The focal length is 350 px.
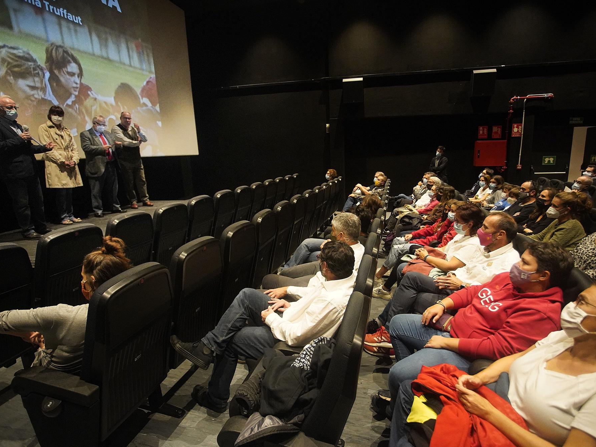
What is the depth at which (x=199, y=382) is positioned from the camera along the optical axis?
213cm

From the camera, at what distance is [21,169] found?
424 centimetres

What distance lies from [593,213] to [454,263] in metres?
1.51

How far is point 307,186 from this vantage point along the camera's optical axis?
33.5 feet

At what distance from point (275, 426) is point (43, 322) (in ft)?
3.32

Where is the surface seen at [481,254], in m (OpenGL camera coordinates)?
(1.30, -0.22, -2.39)

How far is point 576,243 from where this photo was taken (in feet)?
9.16

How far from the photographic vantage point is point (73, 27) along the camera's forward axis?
5434 millimetres

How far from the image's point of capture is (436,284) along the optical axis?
7.68 ft

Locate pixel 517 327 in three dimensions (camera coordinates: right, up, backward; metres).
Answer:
(0.98, -0.46, -1.50)

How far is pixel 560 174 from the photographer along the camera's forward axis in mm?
8757

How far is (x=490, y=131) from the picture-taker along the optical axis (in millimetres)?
8888

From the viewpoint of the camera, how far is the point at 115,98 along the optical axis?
6.39 meters

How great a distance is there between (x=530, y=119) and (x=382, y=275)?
24.0 ft

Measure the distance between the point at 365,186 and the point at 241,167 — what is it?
3732 millimetres

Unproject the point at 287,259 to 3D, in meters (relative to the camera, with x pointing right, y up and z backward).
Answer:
(-0.11, -0.42, -4.05)

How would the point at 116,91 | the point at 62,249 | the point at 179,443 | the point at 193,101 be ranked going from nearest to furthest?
the point at 179,443 < the point at 62,249 < the point at 116,91 < the point at 193,101

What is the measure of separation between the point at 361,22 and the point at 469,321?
9.27 meters

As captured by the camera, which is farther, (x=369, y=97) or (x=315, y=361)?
(x=369, y=97)

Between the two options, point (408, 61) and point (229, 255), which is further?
point (408, 61)

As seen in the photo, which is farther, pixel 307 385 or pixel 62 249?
pixel 62 249

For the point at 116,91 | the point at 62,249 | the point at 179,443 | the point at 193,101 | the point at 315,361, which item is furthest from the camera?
the point at 193,101

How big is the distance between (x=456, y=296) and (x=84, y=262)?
1944 millimetres
